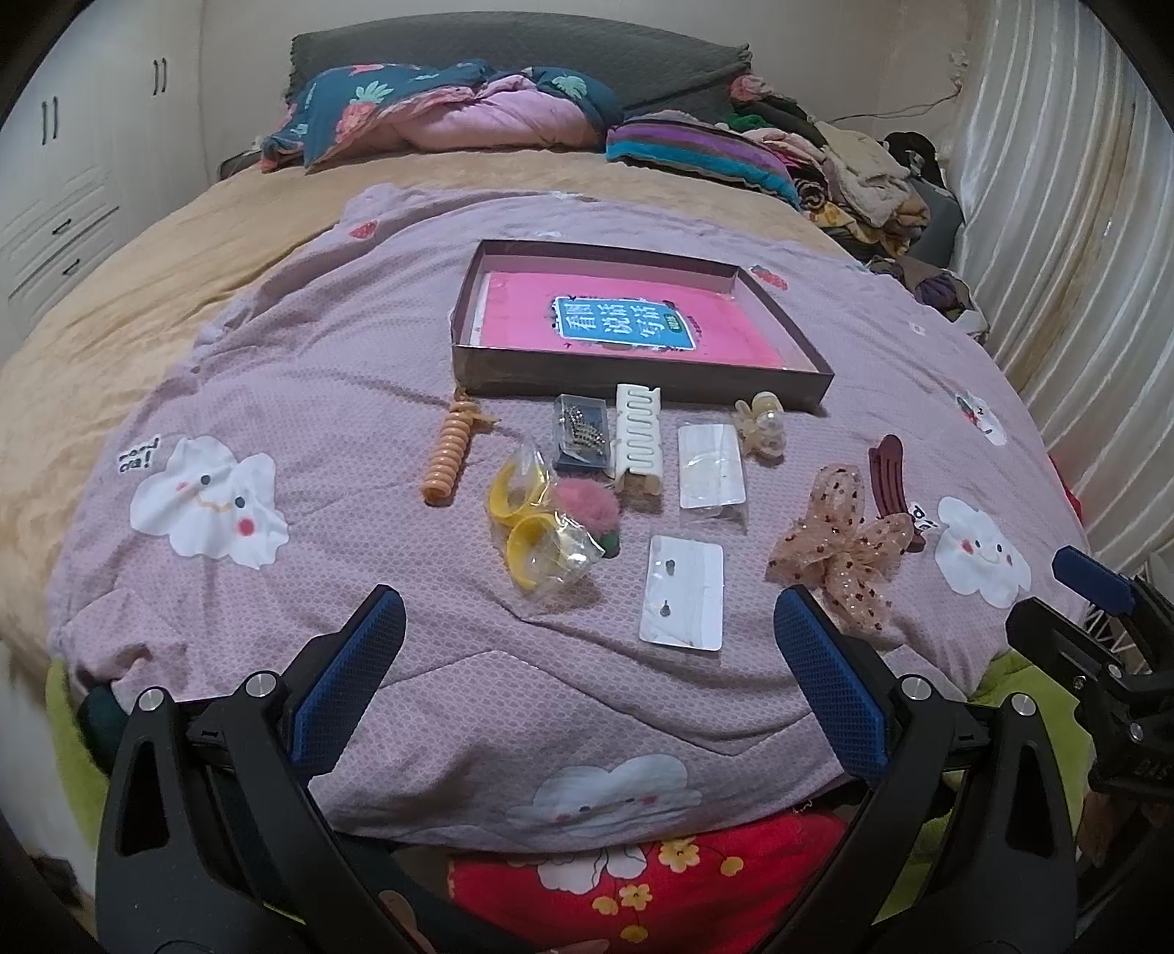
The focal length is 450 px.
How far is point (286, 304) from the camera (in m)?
0.338
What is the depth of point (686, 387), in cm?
32.2
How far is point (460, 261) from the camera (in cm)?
44.2
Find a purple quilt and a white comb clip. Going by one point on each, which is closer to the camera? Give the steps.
Purple quilt: pixel (242, 511), depth: about 22.2 cm
White comb clip: pixel (637, 405), depth: about 27.3 cm
Depths: 22.2 < 27.3
Closer: purple quilt
